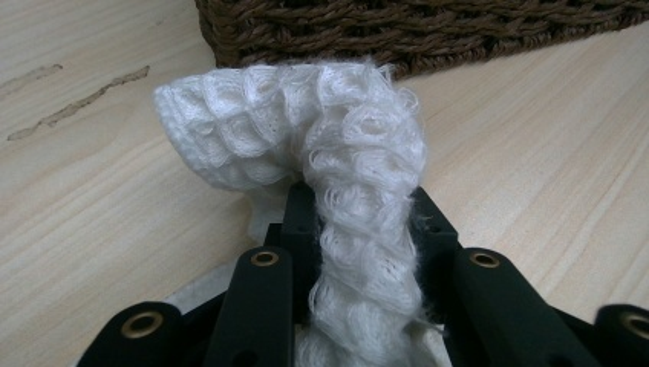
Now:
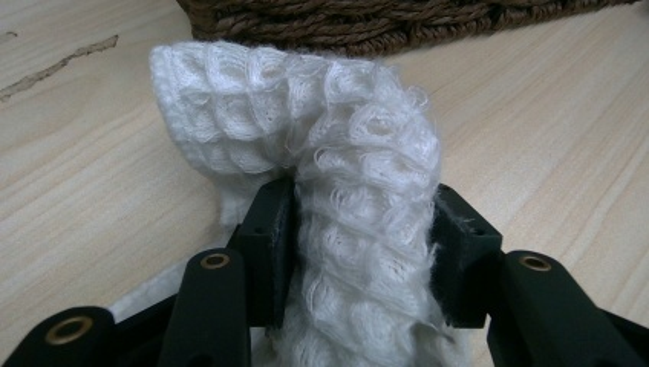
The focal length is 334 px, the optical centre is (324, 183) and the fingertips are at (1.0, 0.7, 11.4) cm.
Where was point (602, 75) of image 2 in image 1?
[591, 98]
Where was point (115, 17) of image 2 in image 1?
[147, 50]
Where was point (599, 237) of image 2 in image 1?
[587, 249]
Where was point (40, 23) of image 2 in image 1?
[82, 56]
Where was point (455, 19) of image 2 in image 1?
[452, 49]
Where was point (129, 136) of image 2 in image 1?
[159, 157]
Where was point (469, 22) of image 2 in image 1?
[465, 52]
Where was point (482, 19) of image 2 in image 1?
[477, 48]
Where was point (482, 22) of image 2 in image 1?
[478, 51]
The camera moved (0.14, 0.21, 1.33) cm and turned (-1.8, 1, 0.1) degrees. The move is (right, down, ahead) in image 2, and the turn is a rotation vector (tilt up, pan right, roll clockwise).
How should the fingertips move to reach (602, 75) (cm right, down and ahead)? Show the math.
Same point in image 1: (591, 98)
Lens distortion: small
With the camera's turn undone = (591, 98) rotated by (1.8, -1, -0.1) degrees = (584, 88)
Shift in x = 584 − 602 = -18 px
Pixels from centre = 584 − 324 = 260 px
Depth = (focal length × move right − pixels from centre × move ahead) / shift = (334 × 0.14 − 260 × 1.33) / (-18) = (46.76 − 345.8) / (-18) = -299.04 / (-18) = 16.6 cm
Right of the camera ≈ 14.0 cm
Down from the camera ≈ -5.4 cm
From the fingertips = (right, down, depth) − fingertips = (14.0, -5.4, 16.6) − (1.0, 0.7, 11.4) = (13.0, -6.1, 5.2) cm
If I closed now, would that point be between the fingertips? no
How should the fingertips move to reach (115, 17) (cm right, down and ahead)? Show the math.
Same point in image 1: (147, 50)
Lens distortion: small
With the camera's turn undone = (147, 50) rotated by (1.8, -1, -0.1) degrees = (137, 37)
Shift in x = 137 − 115 = 22 px
Pixels from centre = 137 − 324 = -187 px
Depth = (focal length × move right − pixels from centre × move ahead) / shift = (334 × 0.14 − (-187) × 1.33) / 22 = (46.76 − (-248.71)) / 22 = 295.47 / 22 = 13.4 cm
Right of the camera ≈ -8.5 cm
Down from the camera ≈ -6.7 cm
From the fingertips = (right, down, depth) − fingertips = (-8.5, -6.7, 13.4) − (1.0, 0.7, 11.4) = (-9.5, -7.4, 2.0) cm
If I closed now, would that point be between the fingertips? no
